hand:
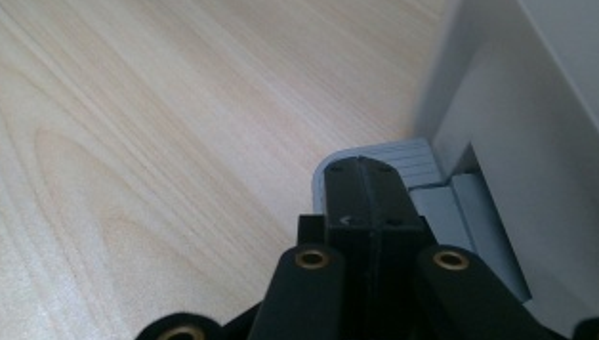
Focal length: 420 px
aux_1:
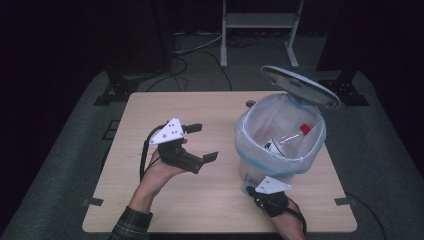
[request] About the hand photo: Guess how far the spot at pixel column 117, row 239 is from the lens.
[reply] 0.120 meters
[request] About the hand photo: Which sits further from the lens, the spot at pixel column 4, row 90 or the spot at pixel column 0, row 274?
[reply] the spot at pixel column 4, row 90
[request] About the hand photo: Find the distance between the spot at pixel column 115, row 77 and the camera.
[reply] 0.153 meters
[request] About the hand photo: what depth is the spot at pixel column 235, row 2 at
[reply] 0.182 meters
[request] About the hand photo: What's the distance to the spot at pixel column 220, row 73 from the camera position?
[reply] 0.158 meters
